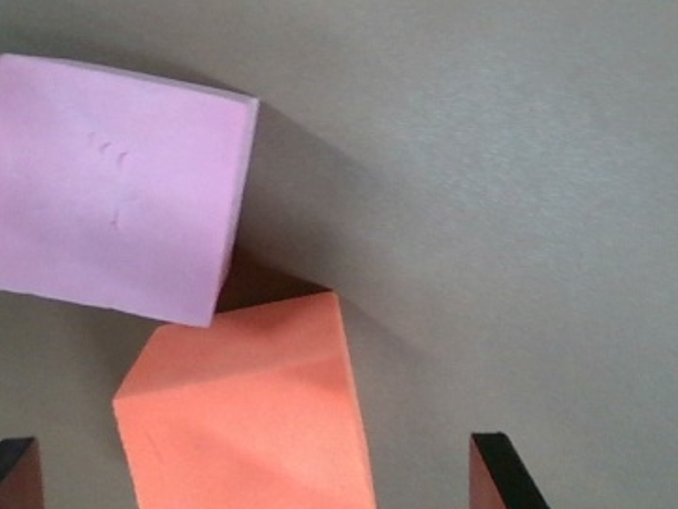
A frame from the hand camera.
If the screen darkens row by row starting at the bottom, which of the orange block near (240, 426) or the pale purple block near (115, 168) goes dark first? The orange block.
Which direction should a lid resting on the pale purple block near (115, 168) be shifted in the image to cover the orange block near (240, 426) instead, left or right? Right.
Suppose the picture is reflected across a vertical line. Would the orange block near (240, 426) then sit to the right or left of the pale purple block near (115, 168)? Left.
